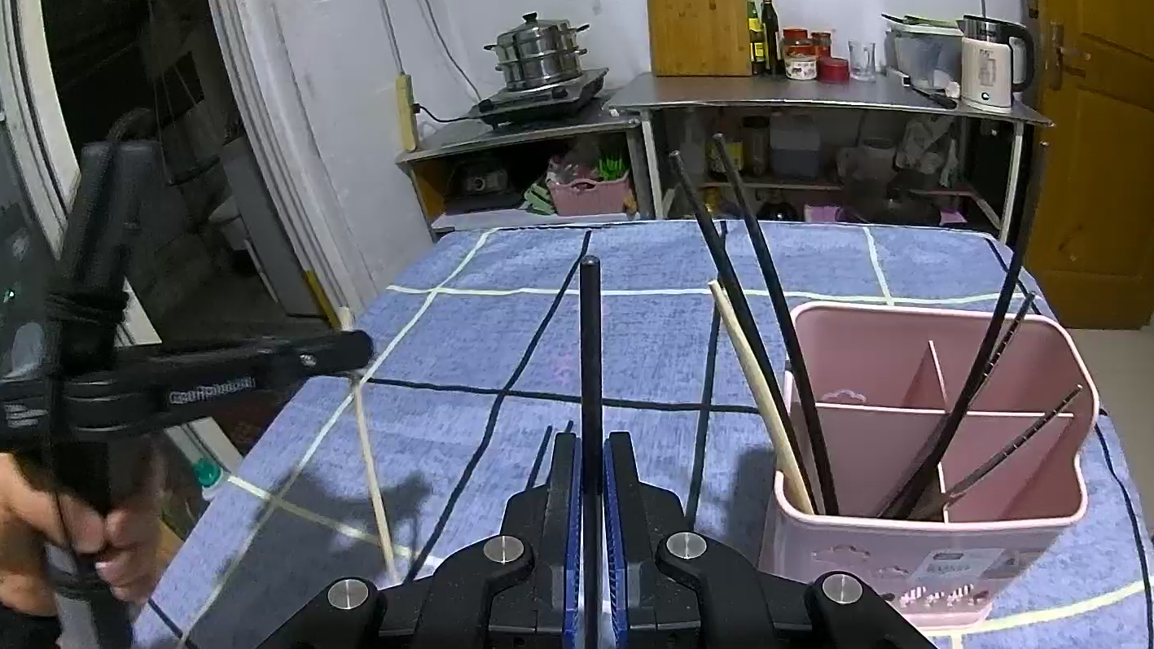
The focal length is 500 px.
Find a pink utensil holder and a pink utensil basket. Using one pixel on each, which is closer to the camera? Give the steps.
Pink utensil holder: at (573, 198), depth ~ 132.5 cm
Pink utensil basket: at (890, 370), depth ~ 21.4 cm
Depths: 21.4 < 132.5
Answer: pink utensil basket
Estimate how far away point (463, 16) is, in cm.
150.9
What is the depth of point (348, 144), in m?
1.191
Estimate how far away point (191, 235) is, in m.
2.704
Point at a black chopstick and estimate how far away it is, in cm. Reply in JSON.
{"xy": [818, 440], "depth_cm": 18.6}
